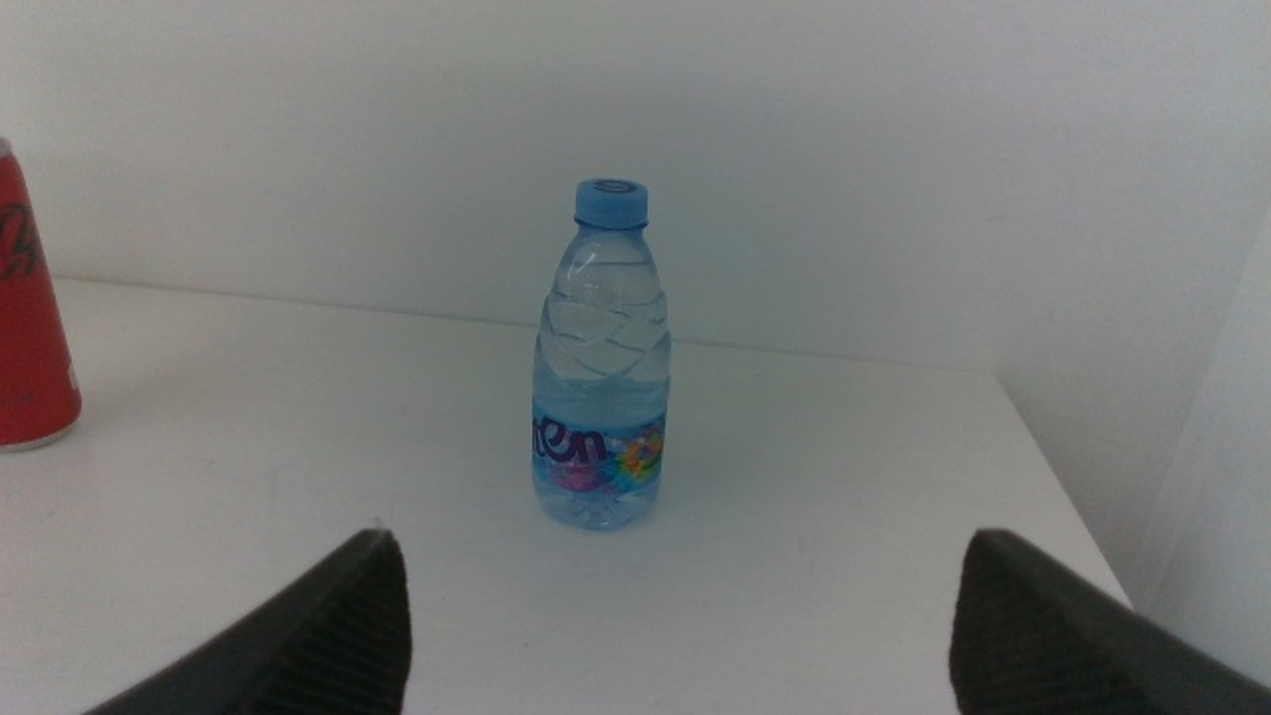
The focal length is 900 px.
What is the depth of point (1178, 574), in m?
0.651
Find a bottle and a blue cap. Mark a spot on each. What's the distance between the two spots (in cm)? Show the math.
Bottle: at (602, 348), depth ≈ 39.9 cm
Blue cap: at (610, 205), depth ≈ 38.0 cm
Gap in the image plane ≈ 6.1 cm
Depth gap = 39.9 - 38.0 = 1.9 cm
Total distance = √(gap in the image plane² + depth gap²) = √(6.1² + 1.9²) = 6.4 cm
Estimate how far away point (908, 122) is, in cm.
59.1
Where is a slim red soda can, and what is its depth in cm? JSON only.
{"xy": [36, 374], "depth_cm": 45.9}
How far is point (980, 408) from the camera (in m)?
0.617
